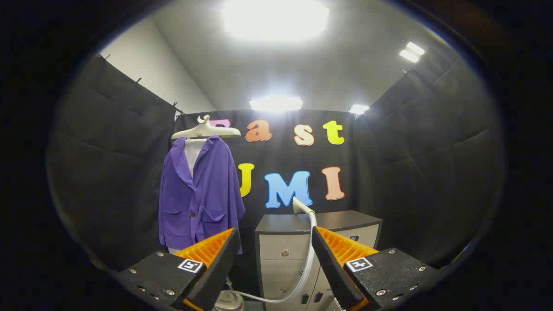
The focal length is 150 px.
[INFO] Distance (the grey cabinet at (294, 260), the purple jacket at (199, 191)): 494 mm
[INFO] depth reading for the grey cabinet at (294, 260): 454 mm
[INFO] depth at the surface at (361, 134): 1207 mm
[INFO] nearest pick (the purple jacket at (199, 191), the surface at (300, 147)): the purple jacket at (199, 191)
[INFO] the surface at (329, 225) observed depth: 539 mm
